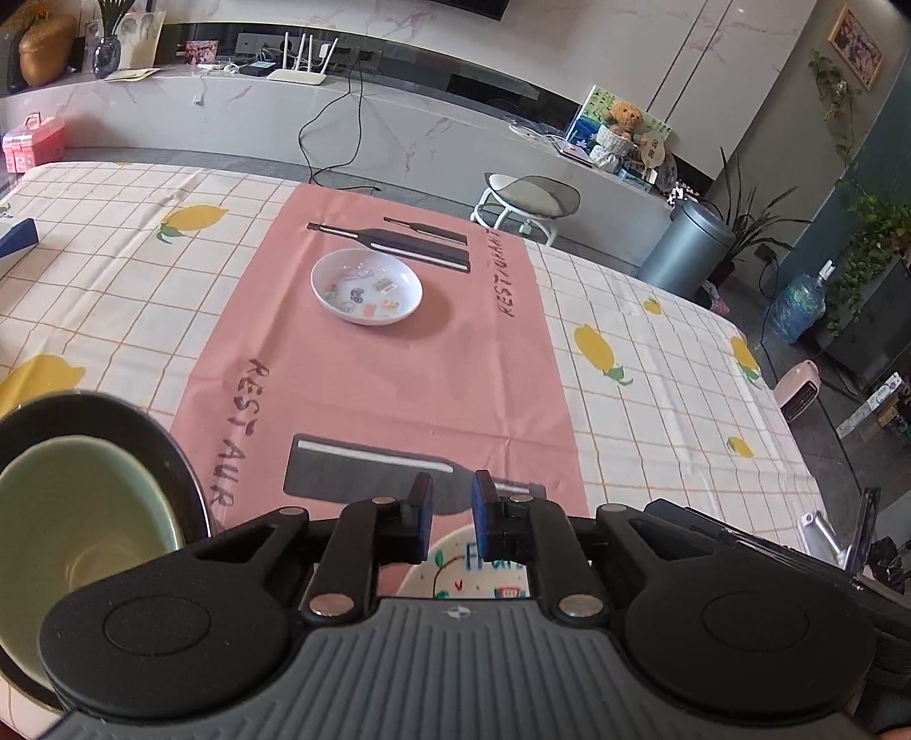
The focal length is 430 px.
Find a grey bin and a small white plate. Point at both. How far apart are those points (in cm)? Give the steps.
Grey bin: pixel (697, 240), depth ≈ 128.8 cm
Small white plate: pixel (365, 286), depth ≈ 35.9 cm
Gap across the image ≈ 103.0 cm
Depth gap = 128.8 - 35.9 = 92.9 cm
Distance = √(gap across the image² + depth gap²) = √(103.0² + 92.9²) = 138.7 cm
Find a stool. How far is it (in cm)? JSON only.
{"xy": [539, 198], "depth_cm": 113.2}
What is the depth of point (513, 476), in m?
0.288
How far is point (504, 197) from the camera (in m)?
1.139
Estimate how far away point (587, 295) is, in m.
0.482
